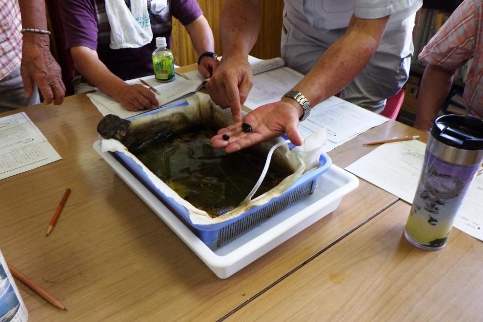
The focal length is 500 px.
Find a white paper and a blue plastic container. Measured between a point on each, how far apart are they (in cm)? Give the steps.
White paper: pixel (162, 98), depth: about 141.5 cm
Blue plastic container: pixel (243, 219), depth: about 85.3 cm
Difference across the image: about 36.0 cm
Depth difference = 141.5 - 85.3 = 56.2 cm
Distance = sqrt(difference across the image^2 + depth difference^2) = sqrt(36.0^2 + 56.2^2) = 66.7 cm
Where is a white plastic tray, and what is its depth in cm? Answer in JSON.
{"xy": [258, 233], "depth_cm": 88.4}
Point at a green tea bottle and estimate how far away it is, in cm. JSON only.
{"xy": [163, 61], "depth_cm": 150.3}
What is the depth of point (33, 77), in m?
1.304
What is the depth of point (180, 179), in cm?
97.0
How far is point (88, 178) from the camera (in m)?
1.047
